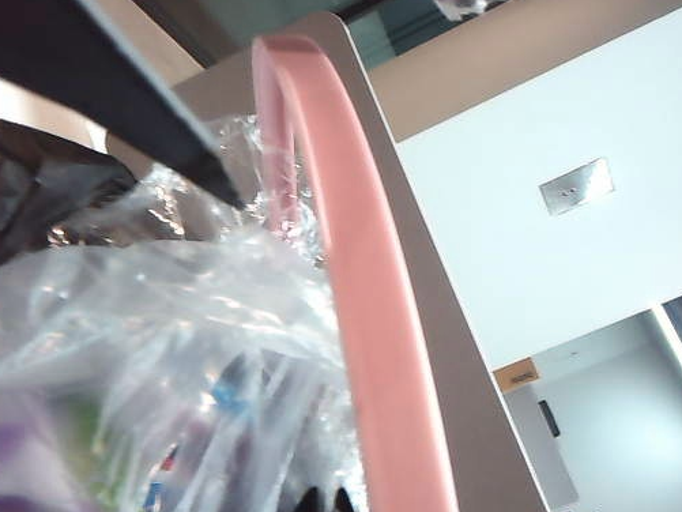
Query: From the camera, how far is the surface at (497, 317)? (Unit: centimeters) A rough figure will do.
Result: 208 cm
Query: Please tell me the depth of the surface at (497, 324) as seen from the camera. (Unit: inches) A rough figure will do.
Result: 82 in
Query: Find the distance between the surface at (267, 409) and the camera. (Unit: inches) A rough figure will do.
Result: 7 in
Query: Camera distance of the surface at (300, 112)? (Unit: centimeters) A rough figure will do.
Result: 11 cm
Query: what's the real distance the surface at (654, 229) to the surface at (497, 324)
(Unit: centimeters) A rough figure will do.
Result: 59 cm
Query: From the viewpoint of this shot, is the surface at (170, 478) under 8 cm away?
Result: no
